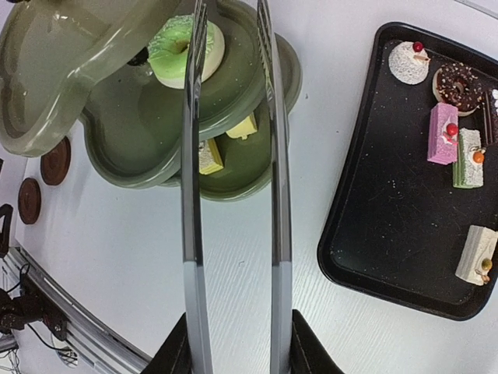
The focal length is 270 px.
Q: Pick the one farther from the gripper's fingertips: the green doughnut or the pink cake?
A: The pink cake
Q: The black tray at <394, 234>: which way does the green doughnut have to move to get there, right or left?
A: Right
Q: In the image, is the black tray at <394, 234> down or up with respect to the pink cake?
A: Down
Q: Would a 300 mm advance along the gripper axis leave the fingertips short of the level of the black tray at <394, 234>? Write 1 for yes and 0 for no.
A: 0
